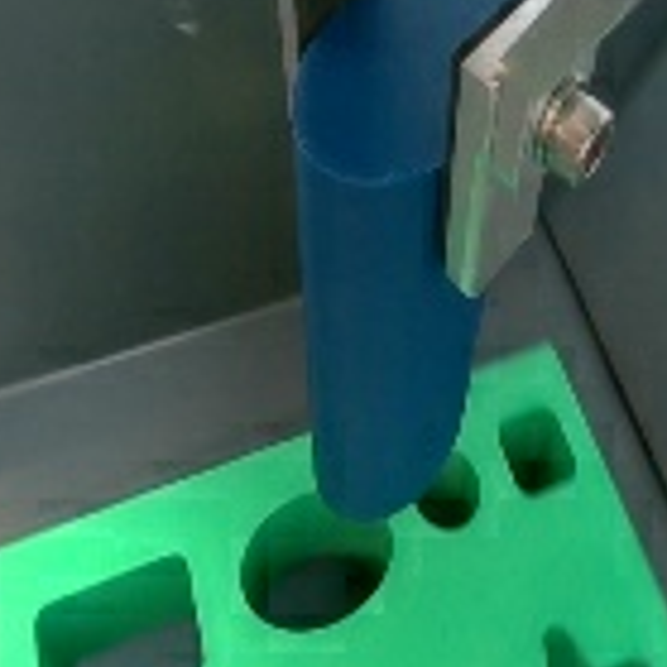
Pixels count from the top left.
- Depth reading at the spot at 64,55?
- The depth is 29.0 centimetres.
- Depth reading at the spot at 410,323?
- The depth is 15.3 centimetres.
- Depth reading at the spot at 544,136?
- The depth is 11.4 centimetres.
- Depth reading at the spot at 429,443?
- The depth is 18.7 centimetres.
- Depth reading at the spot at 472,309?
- The depth is 16.2 centimetres.
